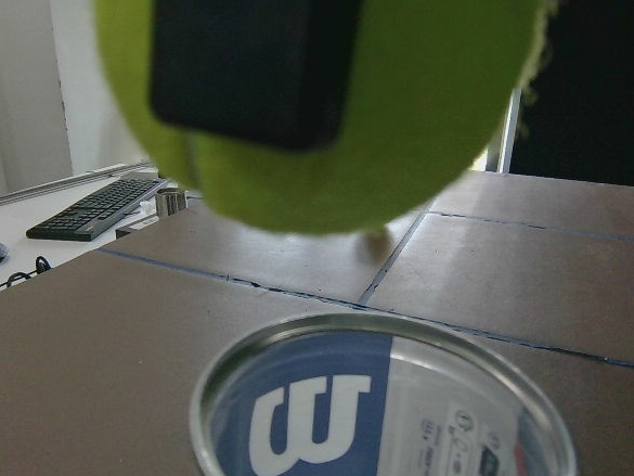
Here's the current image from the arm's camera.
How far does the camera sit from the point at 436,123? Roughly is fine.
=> approx. 0.11 meters
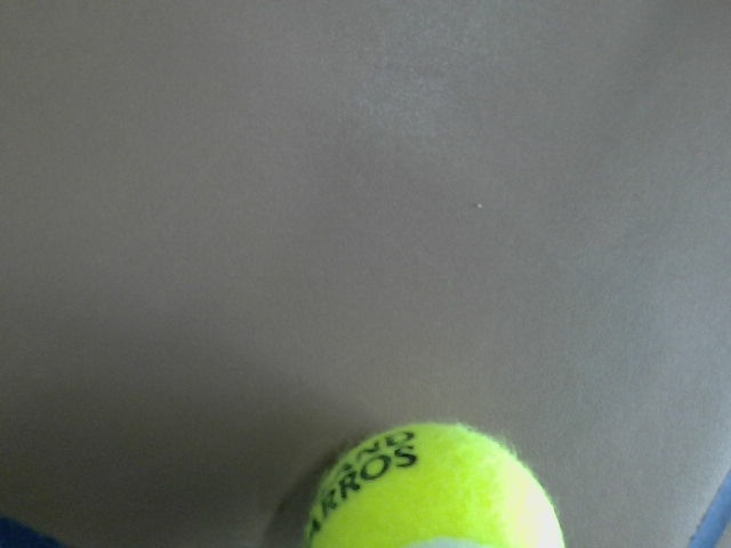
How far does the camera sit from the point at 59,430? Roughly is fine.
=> approx. 0.15 meters
